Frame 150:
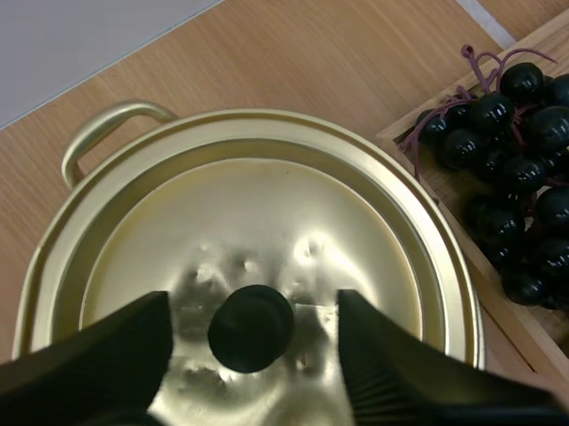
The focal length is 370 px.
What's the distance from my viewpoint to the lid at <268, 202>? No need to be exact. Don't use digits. Fifteen centimetres.
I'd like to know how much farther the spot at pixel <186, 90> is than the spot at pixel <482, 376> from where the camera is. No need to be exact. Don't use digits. Eighteen centimetres.
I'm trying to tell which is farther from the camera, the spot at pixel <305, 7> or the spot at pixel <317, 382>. The spot at pixel <305, 7>.
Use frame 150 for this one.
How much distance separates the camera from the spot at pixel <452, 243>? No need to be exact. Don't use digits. Fourteen centimetres.
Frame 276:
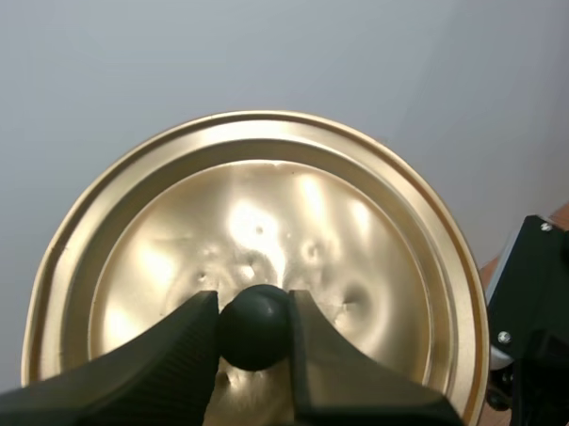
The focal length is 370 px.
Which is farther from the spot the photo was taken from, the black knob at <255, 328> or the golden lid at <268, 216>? The golden lid.
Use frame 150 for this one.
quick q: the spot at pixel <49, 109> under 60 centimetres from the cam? Yes.
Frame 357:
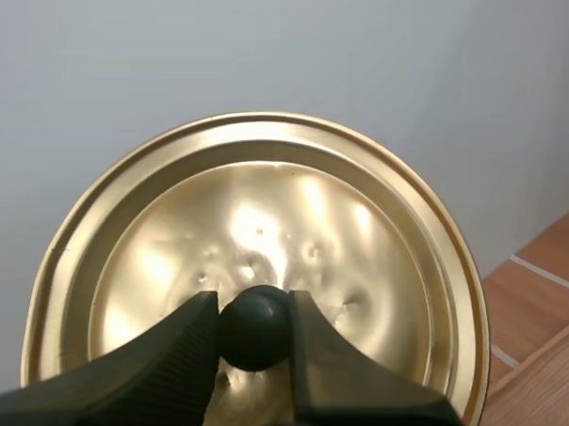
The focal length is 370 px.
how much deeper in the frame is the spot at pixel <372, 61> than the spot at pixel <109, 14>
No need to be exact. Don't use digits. Eleven centimetres.
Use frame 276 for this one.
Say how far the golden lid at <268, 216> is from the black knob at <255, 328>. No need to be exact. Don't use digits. Five centimetres.
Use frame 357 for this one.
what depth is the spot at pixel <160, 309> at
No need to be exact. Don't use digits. Fourteen centimetres.
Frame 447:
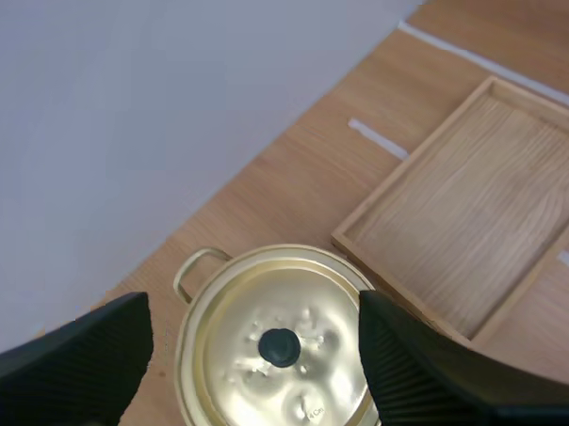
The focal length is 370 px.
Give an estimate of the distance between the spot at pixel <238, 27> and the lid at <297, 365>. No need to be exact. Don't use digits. Twenty-eight centimetres.
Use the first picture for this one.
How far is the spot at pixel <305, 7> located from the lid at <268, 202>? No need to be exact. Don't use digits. Eighteen centimetres.
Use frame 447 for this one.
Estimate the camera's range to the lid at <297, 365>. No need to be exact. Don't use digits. Twenty-eight centimetres.
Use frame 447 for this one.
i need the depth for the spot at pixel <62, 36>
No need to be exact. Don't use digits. Twenty-three centimetres.
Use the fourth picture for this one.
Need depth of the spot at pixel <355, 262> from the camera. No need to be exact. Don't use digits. Thirty-eight centimetres.
